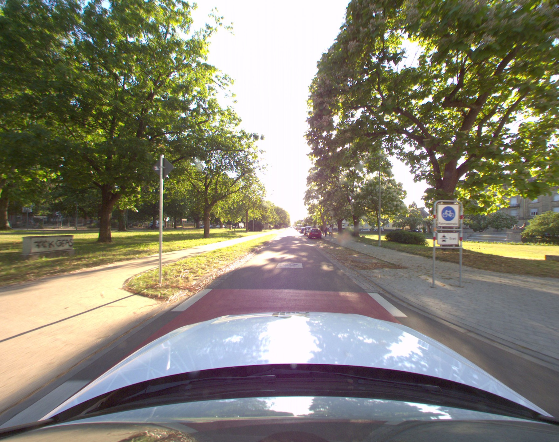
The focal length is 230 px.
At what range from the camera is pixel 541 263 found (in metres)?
8.25

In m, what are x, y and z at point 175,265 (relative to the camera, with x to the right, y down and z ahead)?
(-3.60, 1.51, 8.01)

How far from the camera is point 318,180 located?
30230mm

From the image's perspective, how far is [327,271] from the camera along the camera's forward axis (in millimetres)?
7702

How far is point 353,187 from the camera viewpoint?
32192 millimetres

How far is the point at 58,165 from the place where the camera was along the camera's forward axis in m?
9.40

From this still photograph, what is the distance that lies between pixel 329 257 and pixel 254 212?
34.1 m

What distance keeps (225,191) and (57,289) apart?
17.5 m

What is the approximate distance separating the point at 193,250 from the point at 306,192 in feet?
158

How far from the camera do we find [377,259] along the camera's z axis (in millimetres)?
10756

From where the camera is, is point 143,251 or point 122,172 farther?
point 122,172

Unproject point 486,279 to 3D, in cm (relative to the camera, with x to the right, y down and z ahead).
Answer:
(602, 167, 636)

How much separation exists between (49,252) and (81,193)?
42.4 m

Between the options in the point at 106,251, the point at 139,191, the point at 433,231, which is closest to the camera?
the point at 433,231

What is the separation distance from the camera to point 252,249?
1490 centimetres

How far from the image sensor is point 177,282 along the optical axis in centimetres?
588

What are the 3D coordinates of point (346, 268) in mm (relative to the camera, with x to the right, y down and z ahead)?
(2539, 1793, 8512)

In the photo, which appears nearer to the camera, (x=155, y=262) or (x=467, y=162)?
(x=155, y=262)

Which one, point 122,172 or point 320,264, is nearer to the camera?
point 320,264

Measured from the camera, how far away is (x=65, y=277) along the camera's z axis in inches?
229

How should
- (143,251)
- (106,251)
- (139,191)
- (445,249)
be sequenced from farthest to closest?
(139,191)
(445,249)
(143,251)
(106,251)

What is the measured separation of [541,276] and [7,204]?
1655 inches

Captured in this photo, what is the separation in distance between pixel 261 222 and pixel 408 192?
129ft
